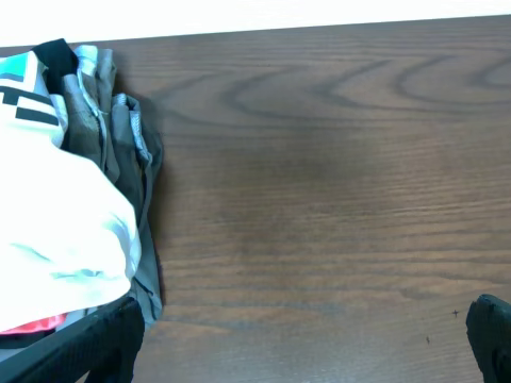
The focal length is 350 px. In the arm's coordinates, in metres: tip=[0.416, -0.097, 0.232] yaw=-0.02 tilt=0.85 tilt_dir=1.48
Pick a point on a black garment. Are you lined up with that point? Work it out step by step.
Black garment: at (7, 339)
Going straight down, the gripper lands at: (283, 328)
Error right in the picture ≈ -0.193 m
Error up in the picture ≈ -0.011 m
Picture right, in the arm's axes = (cos(yaw), sin(yaw)) = (cos(-0.02), sin(-0.02)) = (1.000, -0.020)
Picture up, in the arm's axes = (-sin(yaw), cos(yaw)) = (0.020, 1.000)
Move = error right × picture right + error up × picture up = -0.193 × (1.000, -0.020) + (-0.011) × (0.020, 1.000) = (-0.193, -0.007) m
New position = tip + move = (0.416, -0.097) + (-0.193, -0.007) = (0.223, -0.104) m
Distance to move = √((-0.193)² + (-0.007)²) = 0.193 m
Lined up (within 0.02 m)? 0.193 ≥ 0.02, so no
